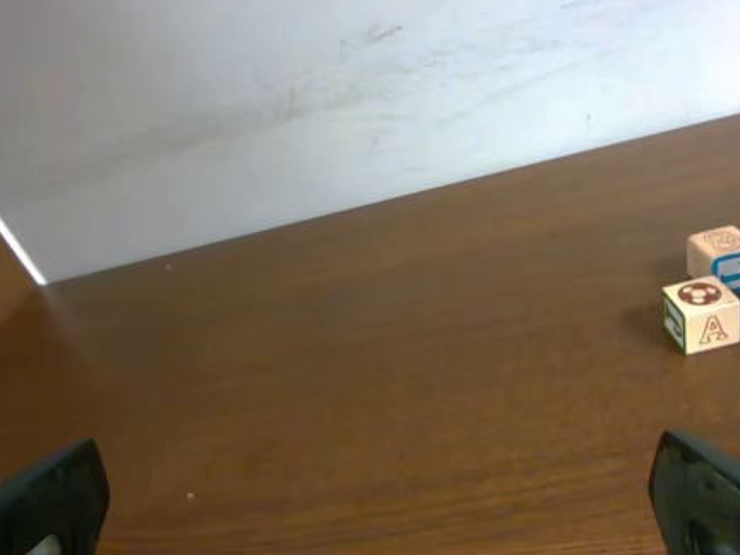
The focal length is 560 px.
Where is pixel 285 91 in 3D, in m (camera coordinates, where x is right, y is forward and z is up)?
(-0.087, 0.579, 0.193)

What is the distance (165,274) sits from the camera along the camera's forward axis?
0.641m

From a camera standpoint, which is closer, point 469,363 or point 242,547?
point 242,547

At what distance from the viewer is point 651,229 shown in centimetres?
42.8

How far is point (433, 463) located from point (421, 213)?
1.046 feet

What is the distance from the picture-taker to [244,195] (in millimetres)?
647

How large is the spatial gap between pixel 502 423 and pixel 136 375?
316 mm

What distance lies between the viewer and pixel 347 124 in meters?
0.592

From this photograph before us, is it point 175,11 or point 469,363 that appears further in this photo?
point 175,11

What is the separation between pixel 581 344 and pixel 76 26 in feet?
1.845

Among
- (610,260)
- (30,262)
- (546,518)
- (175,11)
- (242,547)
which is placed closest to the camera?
(546,518)

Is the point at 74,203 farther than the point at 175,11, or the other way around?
the point at 74,203

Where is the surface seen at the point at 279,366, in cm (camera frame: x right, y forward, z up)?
(-6.8, 42.5, -6.7)

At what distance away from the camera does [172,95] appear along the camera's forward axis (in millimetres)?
590

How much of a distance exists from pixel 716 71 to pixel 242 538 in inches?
23.00

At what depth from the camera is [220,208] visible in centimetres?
65.9

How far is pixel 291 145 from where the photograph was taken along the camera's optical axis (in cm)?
61.0

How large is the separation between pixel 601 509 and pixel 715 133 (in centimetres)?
43.9

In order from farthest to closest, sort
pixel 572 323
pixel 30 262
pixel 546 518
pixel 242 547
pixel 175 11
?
1. pixel 30 262
2. pixel 175 11
3. pixel 572 323
4. pixel 242 547
5. pixel 546 518

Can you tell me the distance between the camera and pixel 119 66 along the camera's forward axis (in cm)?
57.8

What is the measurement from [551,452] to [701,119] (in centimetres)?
44.7

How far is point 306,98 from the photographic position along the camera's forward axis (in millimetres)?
581

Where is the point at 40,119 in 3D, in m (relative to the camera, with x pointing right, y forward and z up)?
(-0.364, 0.617, 0.175)
